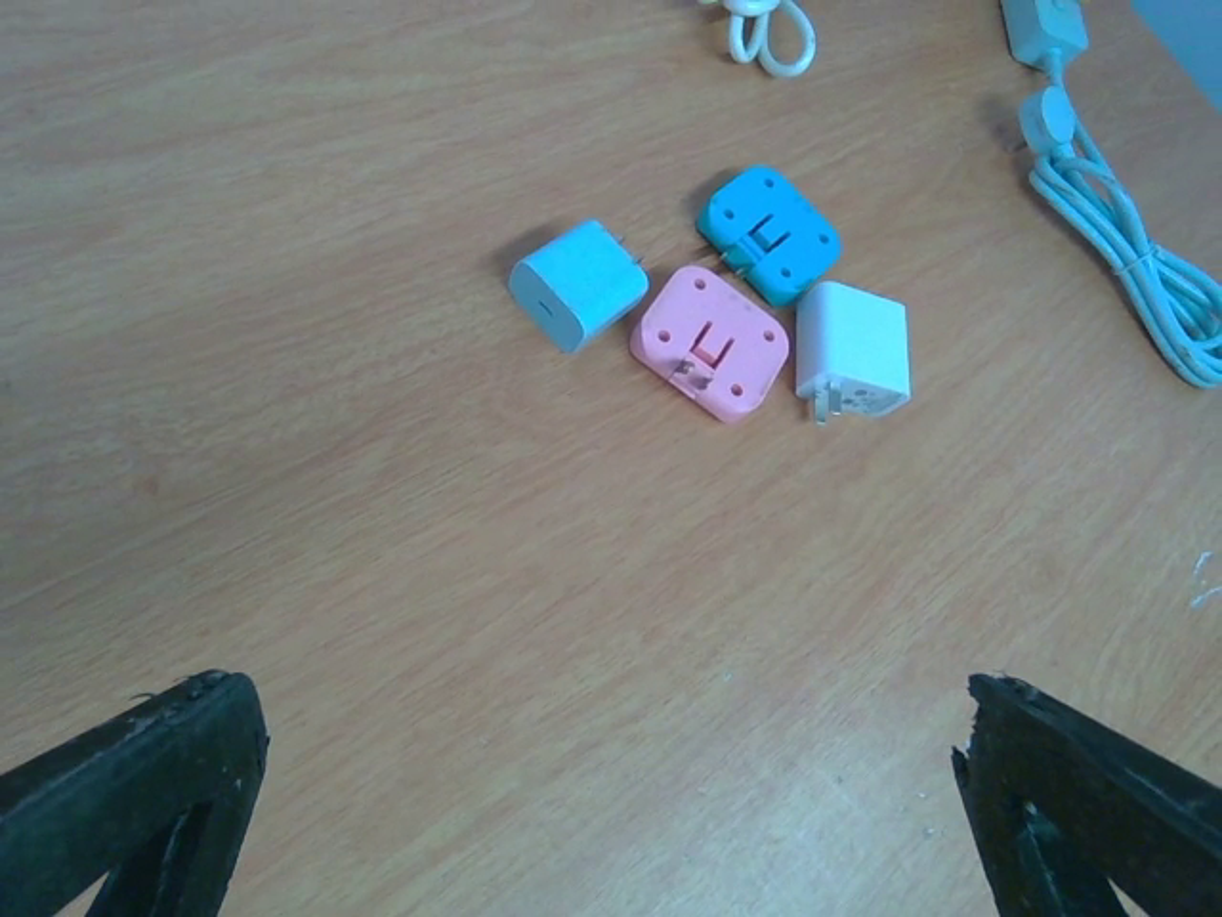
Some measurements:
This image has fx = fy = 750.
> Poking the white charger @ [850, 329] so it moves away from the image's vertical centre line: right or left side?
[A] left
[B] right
[A]
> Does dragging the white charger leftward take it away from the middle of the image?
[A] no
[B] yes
[A]
